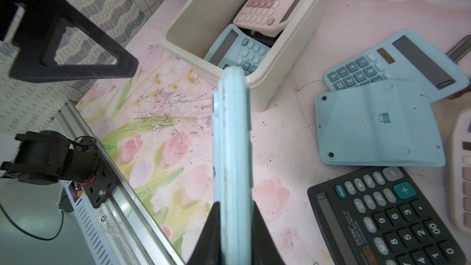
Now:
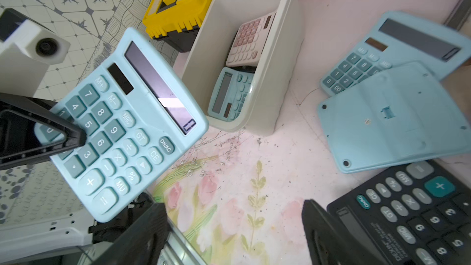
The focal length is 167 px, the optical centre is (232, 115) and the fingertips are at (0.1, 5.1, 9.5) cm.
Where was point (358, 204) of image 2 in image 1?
[335, 192]
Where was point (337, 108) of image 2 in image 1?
[337, 103]
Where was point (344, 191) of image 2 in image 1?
[321, 179]
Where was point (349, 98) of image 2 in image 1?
[351, 96]
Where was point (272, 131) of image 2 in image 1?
[264, 108]
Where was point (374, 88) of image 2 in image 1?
[378, 93]
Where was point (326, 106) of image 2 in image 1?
[326, 98]
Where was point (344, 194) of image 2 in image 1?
[322, 182]
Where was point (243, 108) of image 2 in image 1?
[257, 72]
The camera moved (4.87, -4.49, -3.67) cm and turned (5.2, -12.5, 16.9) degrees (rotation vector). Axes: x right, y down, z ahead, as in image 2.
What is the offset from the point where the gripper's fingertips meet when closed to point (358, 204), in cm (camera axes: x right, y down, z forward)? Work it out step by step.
Match in image 1: (335, 192)
Lens distortion: small
Without the rotation = (335, 192) rotated by (-5.2, 12.5, -16.9) degrees = (428, 181)
Disparity in x = 428 - 358 = 70 px
Pixels from centre = 428 - 232 = 196 px
Depth = (focal length * move right - pixels from centre * move ahead) / disparity = (167 * 4.87 - 196 * (-3.67)) / 70 = (813.29 - (-719.32)) / 70 = 1532.61 / 70 = 21.9 cm
Right of the camera: about 16.6 cm
Down from the camera: about 10.9 cm
From the fingertips = (right, down, depth) - fingertips = (16.6, 10.9, 21.9) - (0.1, 5.1, 9.5) = (16.5, 5.8, 12.4) cm
Would closing now pinch that exact spot? no
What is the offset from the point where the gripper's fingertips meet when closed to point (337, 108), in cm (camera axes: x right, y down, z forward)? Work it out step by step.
Match in image 1: (337, 103)
Lens distortion: small
Without the rotation = (337, 103) rotated by (-5.2, 12.5, -16.9) degrees = (387, 76)
Disparity in x = 387 - 337 = 50 px
Pixels from centre = 387 - 232 = 155 px
Depth = (focal length * move right - pixels from centre * move ahead) / disparity = (167 * 4.87 - 155 * (-3.67)) / 50 = (813.29 - (-568.85)) / 50 = 1382.14 / 50 = 27.6 cm
Right of the camera: about 17.5 cm
Down from the camera: about -1.0 cm
From the fingertips = (right, down, depth) - fingertips = (17.5, -1.0, 27.6) - (0.1, 5.1, 9.5) = (17.4, -6.1, 18.1) cm
Would closing now pinch that exact spot? no
